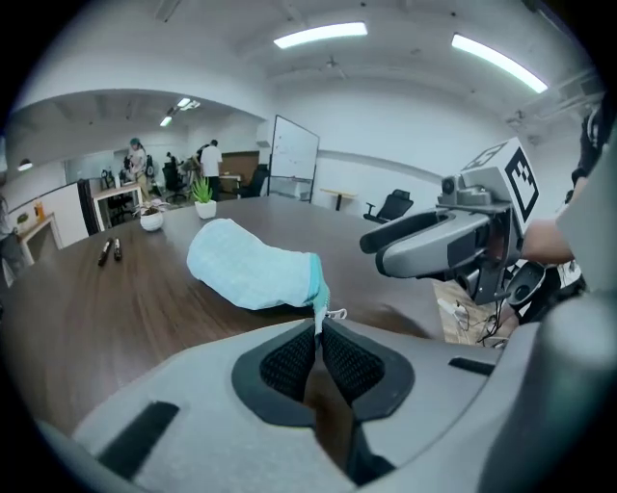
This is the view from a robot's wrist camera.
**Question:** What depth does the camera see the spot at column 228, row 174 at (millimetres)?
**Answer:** Maybe 2987 mm.

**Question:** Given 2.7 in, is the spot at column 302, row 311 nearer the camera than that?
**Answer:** nope

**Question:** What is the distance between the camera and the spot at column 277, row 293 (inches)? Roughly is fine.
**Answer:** Somewhere near 7 in.

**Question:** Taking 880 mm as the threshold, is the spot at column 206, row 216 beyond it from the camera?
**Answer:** nope

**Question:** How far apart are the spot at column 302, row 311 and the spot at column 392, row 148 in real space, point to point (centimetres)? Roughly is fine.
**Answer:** ~300 cm

